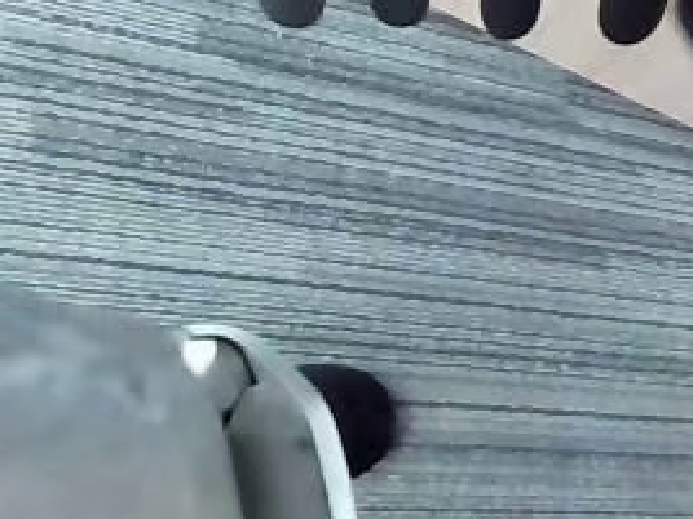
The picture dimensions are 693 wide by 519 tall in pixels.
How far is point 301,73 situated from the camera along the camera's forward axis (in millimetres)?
481

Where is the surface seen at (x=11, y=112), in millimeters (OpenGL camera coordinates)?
(-173, 79, -441)

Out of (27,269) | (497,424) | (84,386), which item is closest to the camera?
(84,386)

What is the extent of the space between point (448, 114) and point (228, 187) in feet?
0.482

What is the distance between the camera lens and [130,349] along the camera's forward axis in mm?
100

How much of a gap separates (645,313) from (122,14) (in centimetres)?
37.3

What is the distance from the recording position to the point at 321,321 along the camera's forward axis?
0.456 meters

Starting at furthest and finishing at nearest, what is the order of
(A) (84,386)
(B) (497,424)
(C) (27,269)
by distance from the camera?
1. (B) (497,424)
2. (C) (27,269)
3. (A) (84,386)

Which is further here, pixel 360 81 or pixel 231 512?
pixel 360 81

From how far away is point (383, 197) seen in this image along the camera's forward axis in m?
0.477

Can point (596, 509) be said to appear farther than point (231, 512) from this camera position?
Yes

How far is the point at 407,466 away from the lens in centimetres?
45.2

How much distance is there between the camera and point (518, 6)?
148 mm

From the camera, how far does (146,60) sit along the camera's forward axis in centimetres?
46.1

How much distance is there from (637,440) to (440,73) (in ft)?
0.885

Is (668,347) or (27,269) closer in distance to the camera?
(27,269)

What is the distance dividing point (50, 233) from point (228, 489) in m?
0.362

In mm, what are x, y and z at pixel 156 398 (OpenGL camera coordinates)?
(-22, -16, -98)

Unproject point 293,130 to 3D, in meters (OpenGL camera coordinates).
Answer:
(-0.030, 0.078, -0.472)

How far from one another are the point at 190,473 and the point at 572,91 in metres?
0.482

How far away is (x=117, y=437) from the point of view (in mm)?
91

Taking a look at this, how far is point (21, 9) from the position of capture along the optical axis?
45.2 cm

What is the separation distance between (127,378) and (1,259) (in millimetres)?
361
